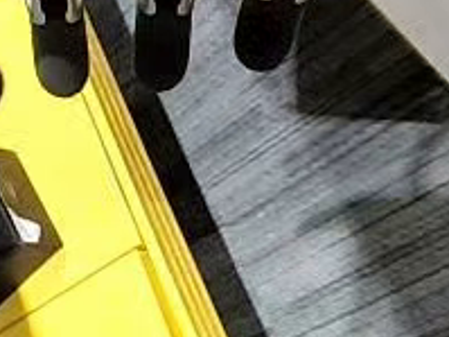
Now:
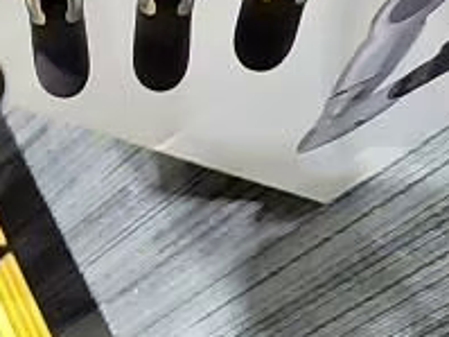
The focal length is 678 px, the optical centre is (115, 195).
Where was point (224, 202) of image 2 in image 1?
[368, 122]
